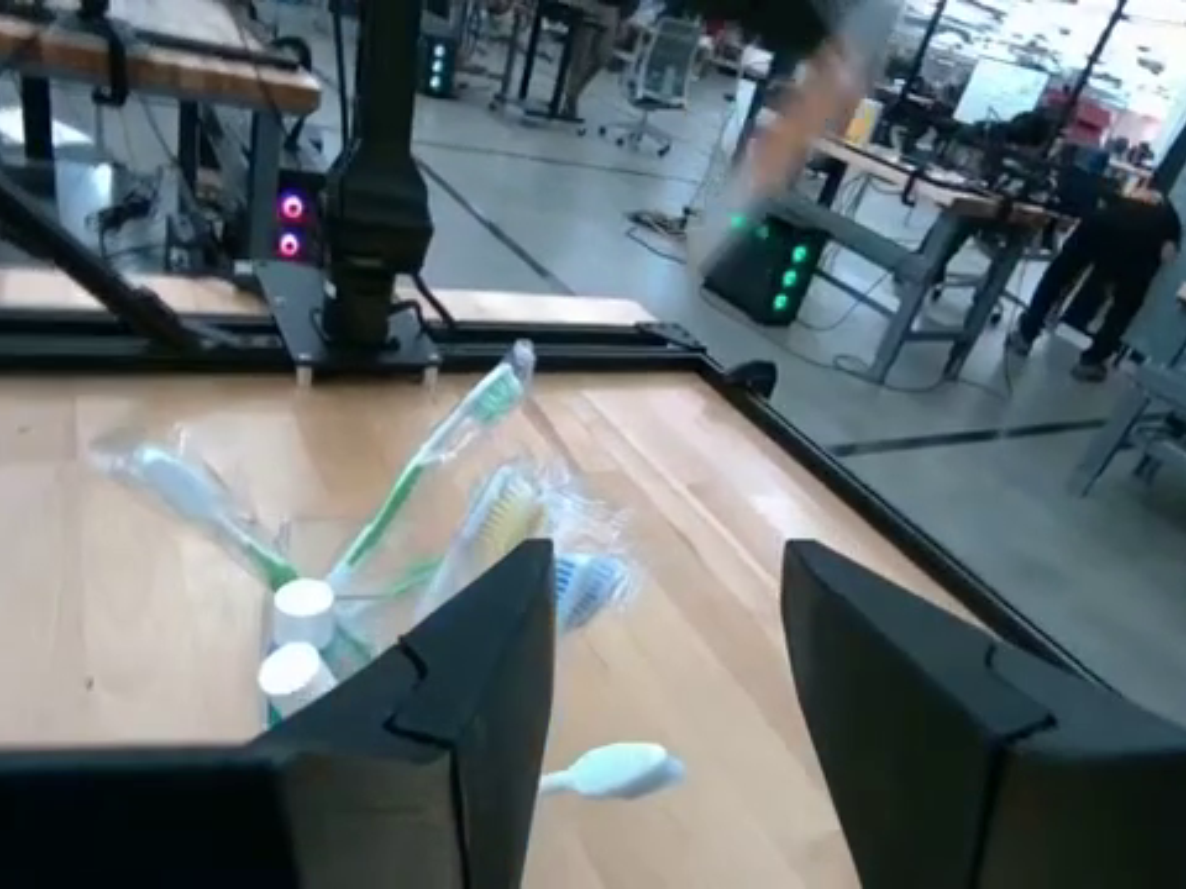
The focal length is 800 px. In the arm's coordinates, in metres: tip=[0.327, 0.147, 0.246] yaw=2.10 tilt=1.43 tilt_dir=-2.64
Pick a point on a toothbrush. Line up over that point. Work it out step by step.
Toothbrush: at (490, 403)
Spot straight below the gripper: below the image
Offset right in the image ≈ -0.041 m
Offset up in the image ≈ 0.247 m
Image right, in the arm's axes = (cos(yaw), sin(yaw)) = (cos(2.10), sin(2.10)) = (-0.505, 0.863)
Image up, in the arm's axes = (-sin(yaw), cos(yaw)) = (-0.863, -0.505)
Move = offset right × image right + offset up × image up = -0.041 × (-0.505, 0.863) + 0.247 × (-0.863, -0.505) = (-0.192, -0.160) m
Target = tip + move = (0.327, 0.147) + (-0.192, -0.160) = (0.135, -0.013) m
Distance to move = √((-0.192)² + (-0.160)²) = 0.250 m
Lined up before moving (within 0.02 m)? 0.250 ≥ 0.02, so no
